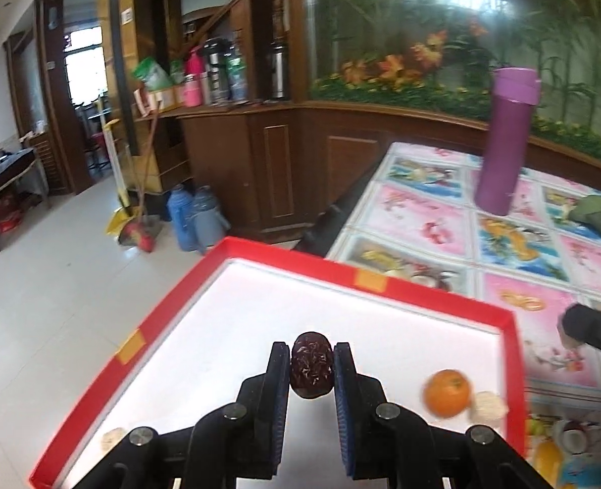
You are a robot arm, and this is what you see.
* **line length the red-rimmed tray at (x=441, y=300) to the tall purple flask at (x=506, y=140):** 0.275 meters.
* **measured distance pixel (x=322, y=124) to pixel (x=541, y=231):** 1.151 meters.
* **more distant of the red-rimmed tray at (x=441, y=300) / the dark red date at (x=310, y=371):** The red-rimmed tray.
